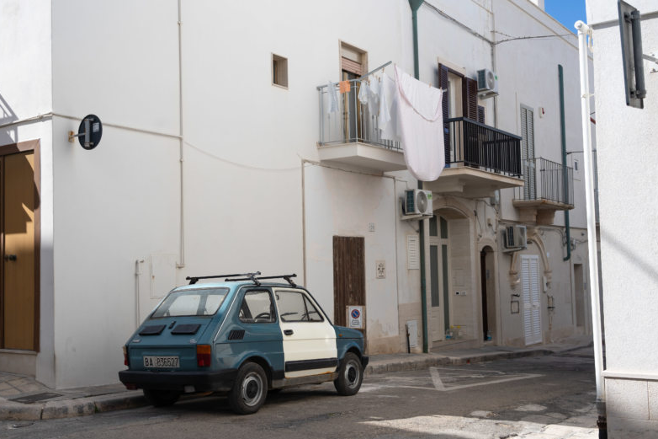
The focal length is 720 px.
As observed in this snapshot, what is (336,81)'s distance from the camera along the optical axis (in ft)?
51.3

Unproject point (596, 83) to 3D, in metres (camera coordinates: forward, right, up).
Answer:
(5.40, 1.98, 1.01)

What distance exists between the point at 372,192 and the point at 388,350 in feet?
11.7

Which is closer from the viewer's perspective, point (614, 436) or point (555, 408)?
point (614, 436)

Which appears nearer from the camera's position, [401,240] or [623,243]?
[623,243]

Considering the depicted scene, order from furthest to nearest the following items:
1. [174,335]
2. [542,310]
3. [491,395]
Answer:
1. [542,310]
2. [491,395]
3. [174,335]

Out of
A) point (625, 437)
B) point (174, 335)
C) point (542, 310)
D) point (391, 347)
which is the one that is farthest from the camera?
point (542, 310)

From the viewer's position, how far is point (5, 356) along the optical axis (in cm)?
1056

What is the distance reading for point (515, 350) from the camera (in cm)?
1910

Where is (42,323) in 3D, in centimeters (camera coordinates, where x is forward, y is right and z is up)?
(993, -400, -146)

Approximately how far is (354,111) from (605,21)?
10500 mm

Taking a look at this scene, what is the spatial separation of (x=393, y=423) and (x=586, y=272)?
69.6ft

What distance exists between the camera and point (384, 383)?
11758 mm

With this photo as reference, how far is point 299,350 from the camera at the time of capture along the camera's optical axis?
928 centimetres

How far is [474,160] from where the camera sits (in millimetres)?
17958

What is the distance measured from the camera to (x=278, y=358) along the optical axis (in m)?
8.87

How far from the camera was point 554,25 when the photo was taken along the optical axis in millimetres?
26366

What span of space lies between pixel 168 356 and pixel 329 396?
8.92 feet

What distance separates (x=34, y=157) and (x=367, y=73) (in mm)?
7755

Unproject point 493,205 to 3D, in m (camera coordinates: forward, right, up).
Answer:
(21.11, 4.80, 0.42)

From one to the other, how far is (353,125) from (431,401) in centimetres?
771

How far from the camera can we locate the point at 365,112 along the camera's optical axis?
15.6 meters

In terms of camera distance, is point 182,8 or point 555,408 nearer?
point 555,408
